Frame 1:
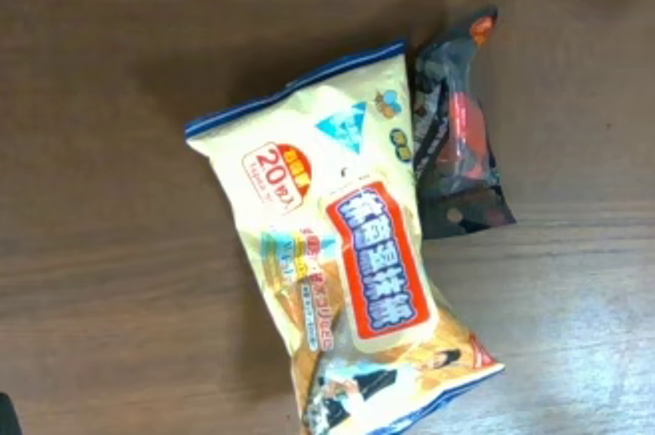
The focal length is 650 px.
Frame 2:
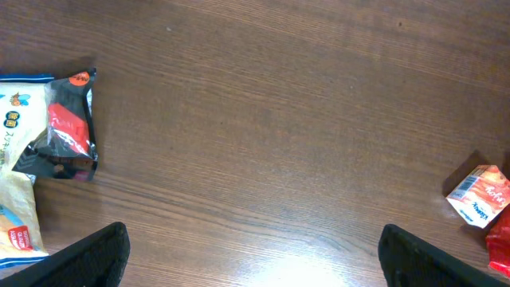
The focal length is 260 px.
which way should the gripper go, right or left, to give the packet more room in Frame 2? left
